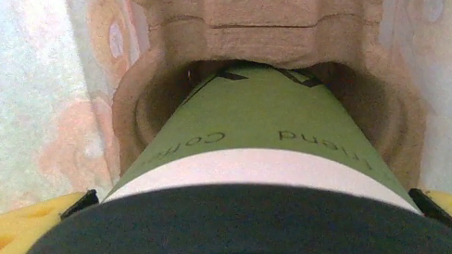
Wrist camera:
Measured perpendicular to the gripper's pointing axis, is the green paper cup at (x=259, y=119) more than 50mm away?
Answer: No.
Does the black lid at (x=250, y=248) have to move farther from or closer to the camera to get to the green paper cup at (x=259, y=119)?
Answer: farther
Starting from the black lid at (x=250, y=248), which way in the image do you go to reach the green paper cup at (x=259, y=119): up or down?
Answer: up
